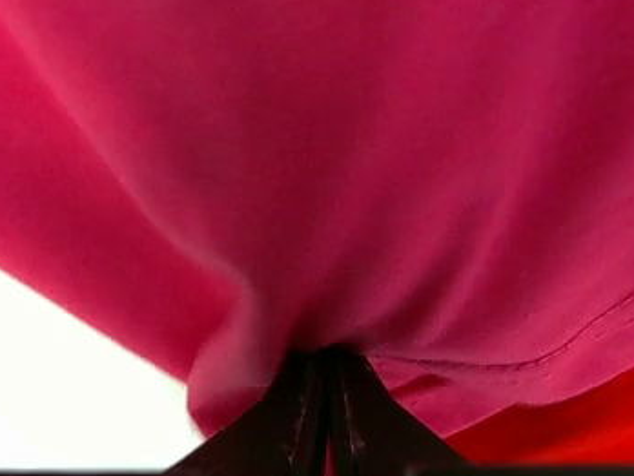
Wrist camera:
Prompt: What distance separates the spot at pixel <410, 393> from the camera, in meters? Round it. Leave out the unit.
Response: 0.14

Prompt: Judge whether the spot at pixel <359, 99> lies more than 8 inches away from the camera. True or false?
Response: False

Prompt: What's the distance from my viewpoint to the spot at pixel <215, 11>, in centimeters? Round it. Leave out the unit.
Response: 9

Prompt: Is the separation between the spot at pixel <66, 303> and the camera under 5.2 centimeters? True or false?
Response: False

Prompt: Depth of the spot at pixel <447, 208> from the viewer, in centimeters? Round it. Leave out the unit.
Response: 11

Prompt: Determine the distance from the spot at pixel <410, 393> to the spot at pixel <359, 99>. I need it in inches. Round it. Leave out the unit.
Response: 3

